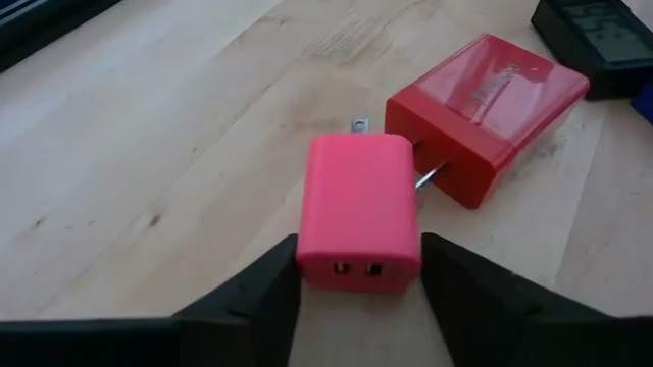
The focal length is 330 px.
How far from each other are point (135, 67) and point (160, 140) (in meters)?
0.068

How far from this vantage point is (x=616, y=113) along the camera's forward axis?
13.9 cm

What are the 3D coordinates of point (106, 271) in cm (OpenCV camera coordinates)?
(-8.4, 3.2, 12.3)

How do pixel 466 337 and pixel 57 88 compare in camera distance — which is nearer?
pixel 466 337

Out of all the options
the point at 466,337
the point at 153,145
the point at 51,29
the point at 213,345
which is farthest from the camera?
the point at 51,29

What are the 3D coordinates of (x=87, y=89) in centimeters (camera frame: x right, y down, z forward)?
(-13.8, -5.6, 18.6)

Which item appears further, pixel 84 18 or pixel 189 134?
pixel 84 18

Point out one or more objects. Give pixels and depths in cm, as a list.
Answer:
- pink charger [359, 213]: 8.9 cm
- red charger [485, 112]: 11.1 cm

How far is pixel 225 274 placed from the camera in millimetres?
118

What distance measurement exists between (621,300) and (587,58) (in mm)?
100

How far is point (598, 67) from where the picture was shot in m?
0.134

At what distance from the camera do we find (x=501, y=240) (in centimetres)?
11.5

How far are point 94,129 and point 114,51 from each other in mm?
69

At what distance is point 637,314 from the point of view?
0.328 feet

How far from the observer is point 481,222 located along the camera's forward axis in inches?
4.69

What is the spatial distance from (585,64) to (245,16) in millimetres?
187

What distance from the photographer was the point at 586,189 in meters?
0.122

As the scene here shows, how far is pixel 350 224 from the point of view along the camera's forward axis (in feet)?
0.286
